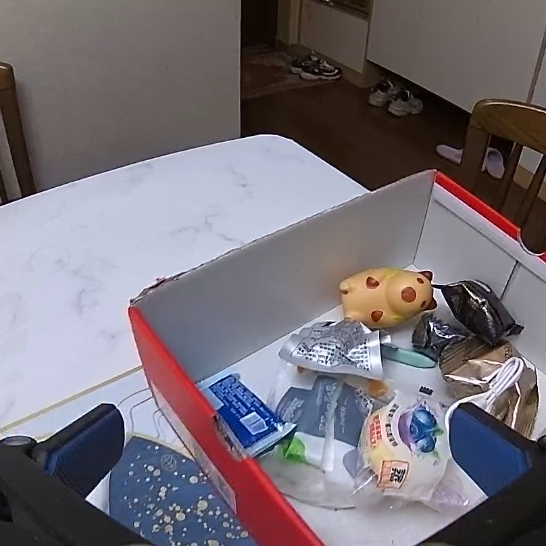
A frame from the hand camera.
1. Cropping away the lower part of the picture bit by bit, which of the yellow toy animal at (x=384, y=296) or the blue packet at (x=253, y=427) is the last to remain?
the yellow toy animal
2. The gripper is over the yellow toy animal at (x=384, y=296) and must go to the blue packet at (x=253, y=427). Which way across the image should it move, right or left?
left
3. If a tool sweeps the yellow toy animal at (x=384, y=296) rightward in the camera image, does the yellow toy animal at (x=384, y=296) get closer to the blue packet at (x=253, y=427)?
no
